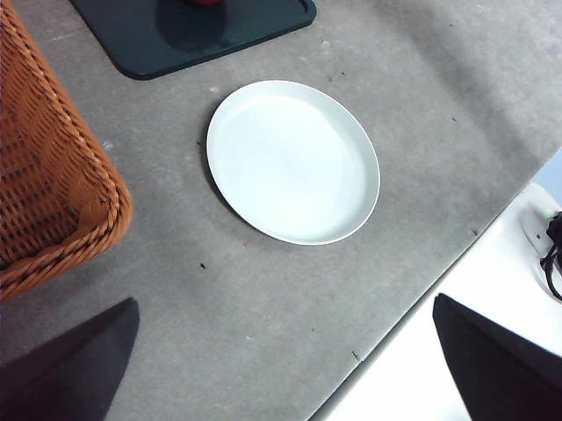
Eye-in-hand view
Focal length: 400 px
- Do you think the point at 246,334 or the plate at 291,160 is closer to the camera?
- the point at 246,334
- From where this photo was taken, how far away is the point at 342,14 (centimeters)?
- 54.3 cm
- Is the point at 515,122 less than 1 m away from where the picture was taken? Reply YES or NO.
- YES
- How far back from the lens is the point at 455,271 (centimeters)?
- 44.4 cm
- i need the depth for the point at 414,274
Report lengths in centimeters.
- 42.3 cm
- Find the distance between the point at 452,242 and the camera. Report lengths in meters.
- 0.458 m
